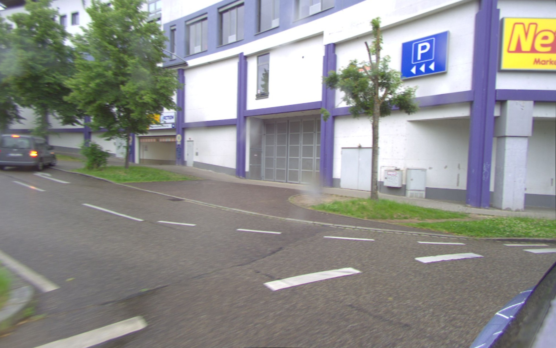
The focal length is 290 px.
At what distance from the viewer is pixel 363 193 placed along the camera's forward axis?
12942mm

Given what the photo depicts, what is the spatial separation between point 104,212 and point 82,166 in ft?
40.4

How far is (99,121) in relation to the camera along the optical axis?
658 inches

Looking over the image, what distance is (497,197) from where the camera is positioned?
1138cm

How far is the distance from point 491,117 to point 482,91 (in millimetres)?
2845

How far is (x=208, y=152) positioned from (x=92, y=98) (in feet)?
31.0

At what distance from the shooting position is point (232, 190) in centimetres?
1270

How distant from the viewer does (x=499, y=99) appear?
11148 mm

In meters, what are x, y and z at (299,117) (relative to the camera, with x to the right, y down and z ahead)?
(1.75, -3.51, 19.84)

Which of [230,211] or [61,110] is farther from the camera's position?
[61,110]

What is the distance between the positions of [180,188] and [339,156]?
849 cm

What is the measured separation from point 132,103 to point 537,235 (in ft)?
54.2

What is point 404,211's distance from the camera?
9.18 meters

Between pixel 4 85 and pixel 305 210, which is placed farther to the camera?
pixel 4 85

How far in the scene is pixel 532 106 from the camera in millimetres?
10748

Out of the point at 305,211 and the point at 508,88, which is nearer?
the point at 305,211

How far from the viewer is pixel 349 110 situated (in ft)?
33.9

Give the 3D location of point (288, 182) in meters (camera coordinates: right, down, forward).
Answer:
(0.86, 0.71, 17.53)

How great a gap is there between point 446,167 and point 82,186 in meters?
15.6

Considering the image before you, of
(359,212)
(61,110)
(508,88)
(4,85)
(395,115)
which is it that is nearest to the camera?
(359,212)

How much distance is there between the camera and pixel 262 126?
2187 cm

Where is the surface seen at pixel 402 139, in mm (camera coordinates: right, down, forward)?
(5964, -1386, 13326)

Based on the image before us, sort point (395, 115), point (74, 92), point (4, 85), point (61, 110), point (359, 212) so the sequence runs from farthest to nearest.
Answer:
point (4, 85) → point (61, 110) → point (74, 92) → point (395, 115) → point (359, 212)
